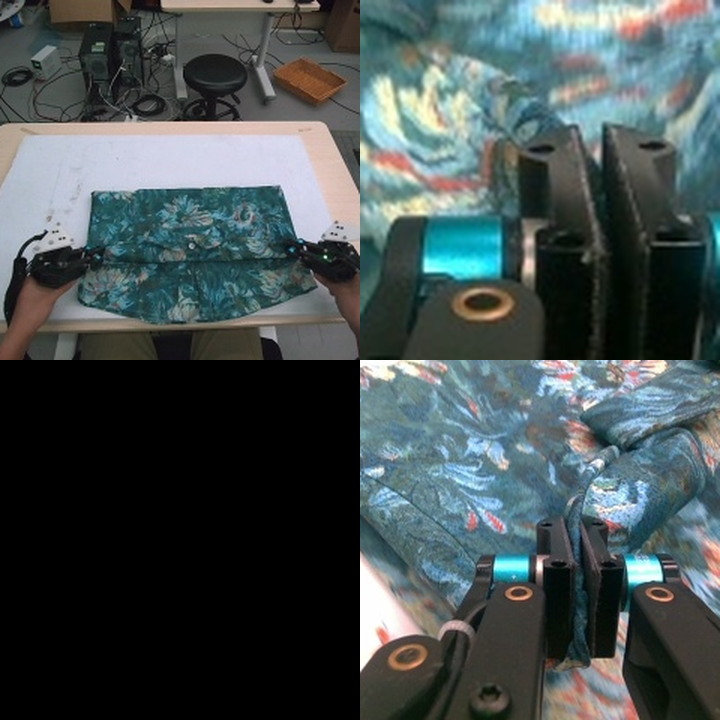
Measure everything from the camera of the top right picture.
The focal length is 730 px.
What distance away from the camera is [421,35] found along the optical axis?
20.6 centimetres

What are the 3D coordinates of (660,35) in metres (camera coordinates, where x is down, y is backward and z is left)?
(-0.040, -0.202, -0.033)

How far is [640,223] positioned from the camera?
0.086 metres

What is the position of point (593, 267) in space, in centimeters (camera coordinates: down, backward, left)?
(1.0, -8.5, -0.6)

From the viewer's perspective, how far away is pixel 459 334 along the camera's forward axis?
67mm

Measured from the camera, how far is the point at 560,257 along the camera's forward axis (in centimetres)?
8.4

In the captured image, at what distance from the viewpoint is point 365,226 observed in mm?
165

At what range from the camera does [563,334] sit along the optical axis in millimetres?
87

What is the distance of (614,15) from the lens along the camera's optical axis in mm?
209

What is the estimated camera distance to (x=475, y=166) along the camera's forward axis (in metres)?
0.170

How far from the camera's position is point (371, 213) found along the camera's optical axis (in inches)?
6.46
